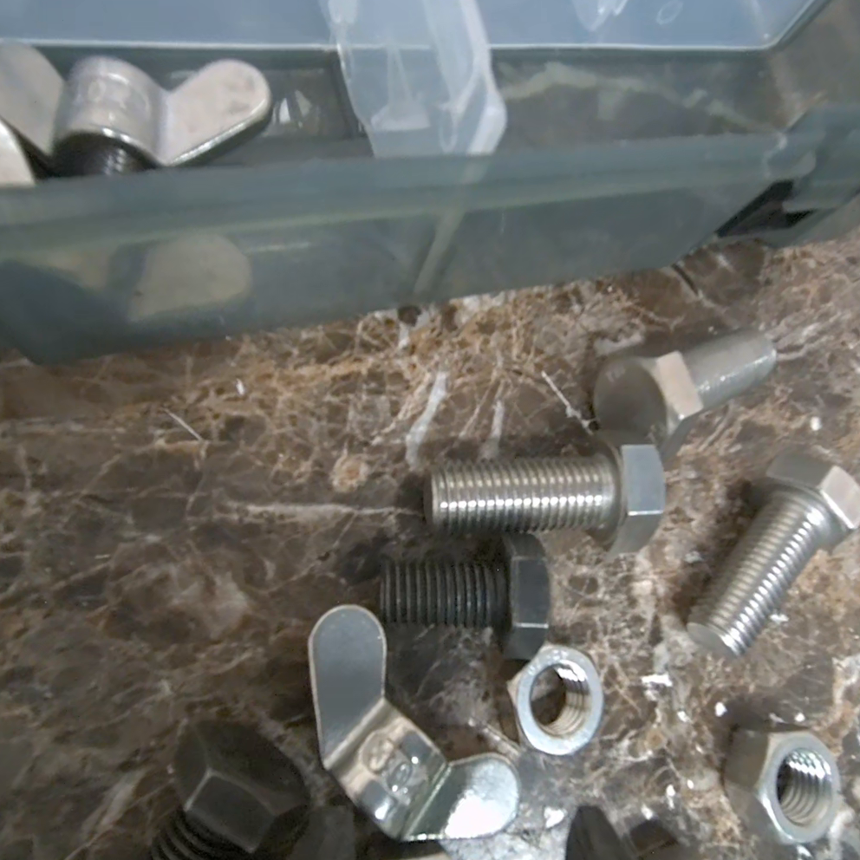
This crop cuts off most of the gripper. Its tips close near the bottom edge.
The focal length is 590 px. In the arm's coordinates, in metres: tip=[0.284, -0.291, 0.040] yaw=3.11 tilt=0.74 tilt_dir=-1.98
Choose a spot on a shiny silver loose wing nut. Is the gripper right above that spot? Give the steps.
Shiny silver loose wing nut: pixel (398, 732)
Where the gripper would land: (428, 813)
Gap right in the image ≈ -0.007 m
Gap up in the image ≈ 0.015 m
Image right, in the arm's axes = (cos(yaw), sin(yaw)) = (cos(3.11), sin(3.11)) = (-1.000, 0.032)
Image up, in the arm's axes = (-sin(yaw), cos(yaw)) = (-0.032, -1.000)
Move = gap right × image right + gap up × image up = -0.007 × (-1.000, 0.032) + 0.015 × (-0.032, -1.000) = (0.007, -0.015) m
Target = tip + move = (0.284, -0.291) + (0.007, -0.015) = (0.291, -0.306) m
Distance to move = √(0.007² + (-0.015)²) = 0.017 m
Lined up (within 0.02 m)? 0.017 < 0.02, so yes
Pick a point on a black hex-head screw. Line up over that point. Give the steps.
Black hex-head screw: pixel (210, 850)
Where the gripper would land: (428, 813)
Gap right in the image ≈ -0.039 m
Gap up in the image ≈ -0.001 m
Image right, in the arm's axes = (cos(yaw), sin(yaw)) = (cos(3.11), sin(3.11)) = (-1.000, 0.032)
Image up, in the arm's axes = (-sin(yaw), cos(yaw)) = (-0.032, -1.000)
Move = gap right × image right + gap up × image up = -0.039 × (-1.000, 0.032) + (-0.001) × (-0.032, -1.000) = (0.039, 0.000) m
Target = tip + move = (0.284, -0.291) + (0.039, 0.000) = (0.323, -0.291) m
Distance to move = √(0.039² + 0.000²) = 0.039 m
Lined up to begin with (within 0.02 m)? 0.039 ≥ 0.02, so no
